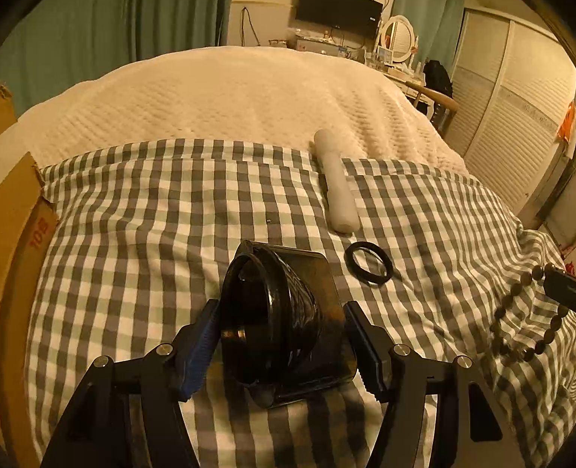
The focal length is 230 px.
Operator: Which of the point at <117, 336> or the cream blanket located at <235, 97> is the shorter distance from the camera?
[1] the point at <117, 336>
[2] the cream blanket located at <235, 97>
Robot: [1]
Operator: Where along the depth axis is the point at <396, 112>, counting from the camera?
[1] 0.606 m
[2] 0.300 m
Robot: [2]
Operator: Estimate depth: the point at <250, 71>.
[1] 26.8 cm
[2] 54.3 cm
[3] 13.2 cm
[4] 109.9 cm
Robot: [1]
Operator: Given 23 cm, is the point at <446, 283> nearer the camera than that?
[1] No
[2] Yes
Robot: [2]
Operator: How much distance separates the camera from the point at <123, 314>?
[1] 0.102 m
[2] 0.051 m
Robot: [1]
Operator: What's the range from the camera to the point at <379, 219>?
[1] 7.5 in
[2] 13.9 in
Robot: [1]
